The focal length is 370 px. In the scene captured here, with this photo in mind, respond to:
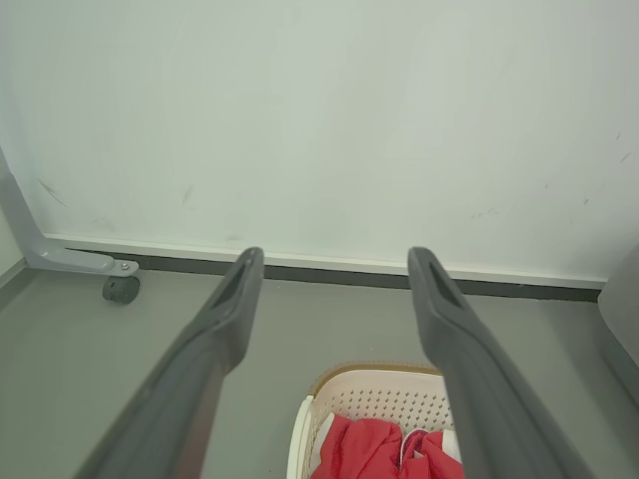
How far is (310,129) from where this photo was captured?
622 millimetres

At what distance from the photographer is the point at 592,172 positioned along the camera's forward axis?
0.640 metres

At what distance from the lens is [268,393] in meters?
0.583

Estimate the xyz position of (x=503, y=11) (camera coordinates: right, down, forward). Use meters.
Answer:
(0.268, -0.333, 0.516)

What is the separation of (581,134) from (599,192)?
0.436ft

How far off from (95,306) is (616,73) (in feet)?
3.277

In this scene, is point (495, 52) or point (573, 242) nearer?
point (495, 52)

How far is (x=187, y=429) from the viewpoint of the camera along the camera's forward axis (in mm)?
63

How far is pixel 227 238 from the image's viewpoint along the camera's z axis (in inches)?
29.49

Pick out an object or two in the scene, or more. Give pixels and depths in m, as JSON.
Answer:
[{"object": "basket", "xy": [370, 392], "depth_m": 0.494}]

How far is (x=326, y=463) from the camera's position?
44.0 centimetres

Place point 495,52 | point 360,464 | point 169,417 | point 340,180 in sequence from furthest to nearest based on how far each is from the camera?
1. point 340,180
2. point 495,52
3. point 360,464
4. point 169,417

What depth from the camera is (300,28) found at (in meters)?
0.541

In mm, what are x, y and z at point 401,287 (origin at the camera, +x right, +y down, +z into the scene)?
(181, 107, 798)

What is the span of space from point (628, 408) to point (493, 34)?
67.3 centimetres

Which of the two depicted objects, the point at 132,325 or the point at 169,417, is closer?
the point at 169,417

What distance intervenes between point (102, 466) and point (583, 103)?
751mm

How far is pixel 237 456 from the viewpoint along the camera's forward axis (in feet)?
1.654
